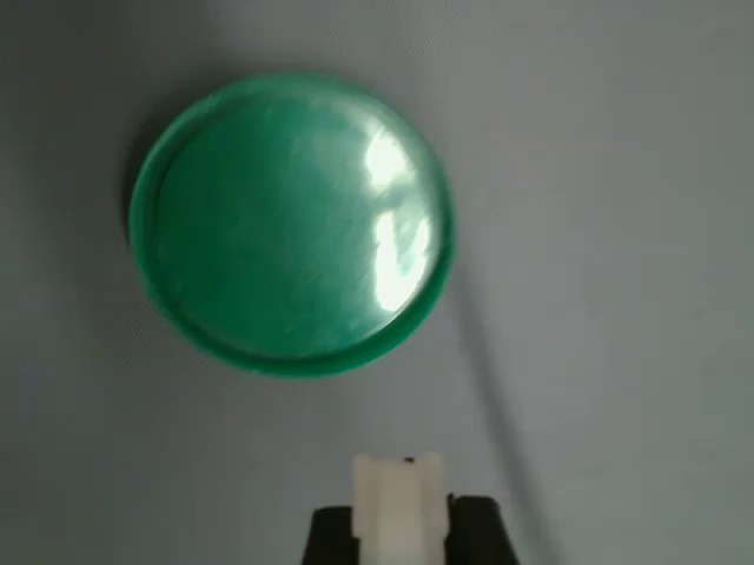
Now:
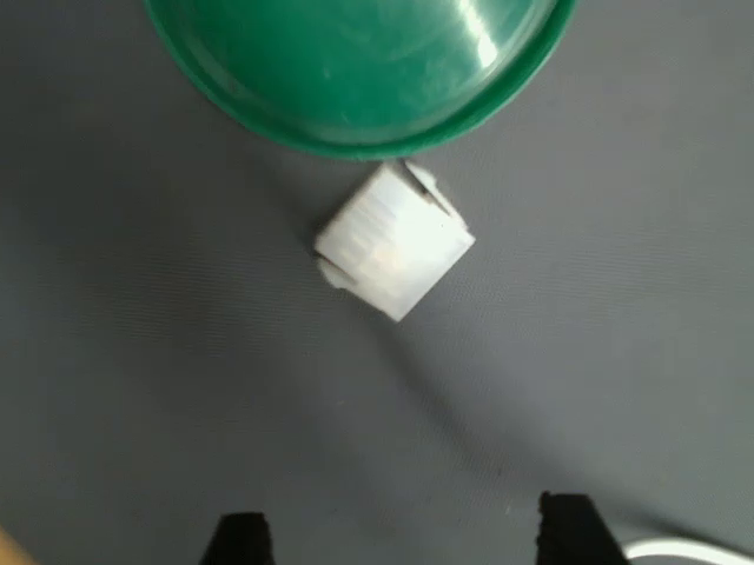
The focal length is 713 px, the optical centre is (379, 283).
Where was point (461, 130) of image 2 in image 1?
[330, 368]
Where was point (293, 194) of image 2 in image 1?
[203, 376]
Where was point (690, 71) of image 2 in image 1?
[489, 365]
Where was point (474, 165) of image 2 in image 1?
[334, 387]
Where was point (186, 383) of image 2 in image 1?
[84, 482]
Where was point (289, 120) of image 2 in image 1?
[214, 333]
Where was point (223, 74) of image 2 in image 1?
[176, 295]
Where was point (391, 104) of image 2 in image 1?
[288, 341]
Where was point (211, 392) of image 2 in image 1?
[101, 492]
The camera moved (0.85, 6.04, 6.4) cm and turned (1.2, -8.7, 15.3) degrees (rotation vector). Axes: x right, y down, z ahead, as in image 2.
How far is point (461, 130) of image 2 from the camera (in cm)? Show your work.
Same point in image 1: (330, 368)
Lens distortion: small
With the camera's turn undone = (330, 368) rotated by (-1.2, 8.7, -15.3) degrees = (464, 379)
Shift in y = 379 − 130 = 249 px
Pixels from centre = 379 − 283 = 96 px
Depth = (focal length × move down − pixels from centre × move ahead) / shift = (713 × 6.04 − 96 × 6.4) / 249 = (4306.52 − 614.4) / 249 = 3692.12 / 249 = 14.8 cm
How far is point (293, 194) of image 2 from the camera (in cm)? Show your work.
Same point in image 1: (203, 376)
Lens distortion: small
With the camera's turn undone = (203, 376) rotated by (-1.2, 8.7, -15.3) degrees = (345, 417)
Shift in y = 417 − 194 = 223 px
Pixels from centre = 417 − 283 = 134 px
Depth = (focal length × move down − pixels from centre × move ahead) / shift = (713 × 6.04 − 134 × 6.4) / 223 = (4306.52 − 857.6) / 223 = 3448.92 / 223 = 15.5 cm
